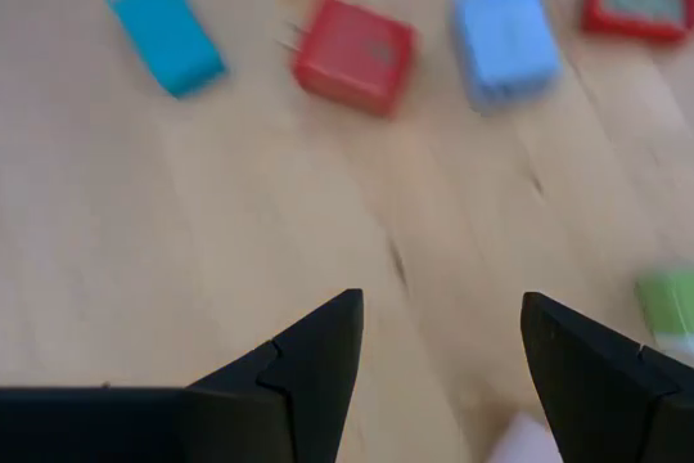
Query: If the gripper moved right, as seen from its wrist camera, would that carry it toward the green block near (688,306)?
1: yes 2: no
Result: 1: yes
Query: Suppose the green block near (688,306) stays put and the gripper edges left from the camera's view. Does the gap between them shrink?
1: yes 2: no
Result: 2: no
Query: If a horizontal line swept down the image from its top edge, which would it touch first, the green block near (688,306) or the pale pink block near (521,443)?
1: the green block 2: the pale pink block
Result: 1: the green block
